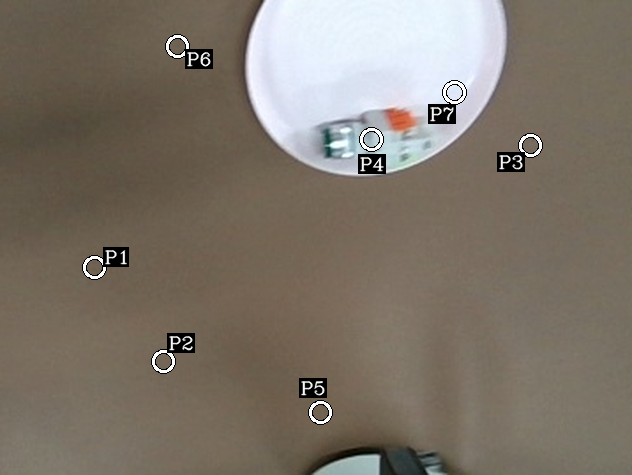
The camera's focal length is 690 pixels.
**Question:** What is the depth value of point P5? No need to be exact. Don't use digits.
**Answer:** Twenty-eight inches.

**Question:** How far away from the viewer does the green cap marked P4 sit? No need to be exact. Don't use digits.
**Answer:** Twenty-one inches.

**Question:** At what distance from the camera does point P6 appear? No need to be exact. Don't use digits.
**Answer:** Nineteen inches.

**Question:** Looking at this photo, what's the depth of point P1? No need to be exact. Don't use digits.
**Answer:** Twenty-three inches.

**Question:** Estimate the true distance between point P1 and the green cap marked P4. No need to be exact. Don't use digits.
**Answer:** Ten inches.

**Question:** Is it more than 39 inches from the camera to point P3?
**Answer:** No.

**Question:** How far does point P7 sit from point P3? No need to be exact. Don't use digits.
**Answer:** Three inches.

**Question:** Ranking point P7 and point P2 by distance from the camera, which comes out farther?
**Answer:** Point P2.

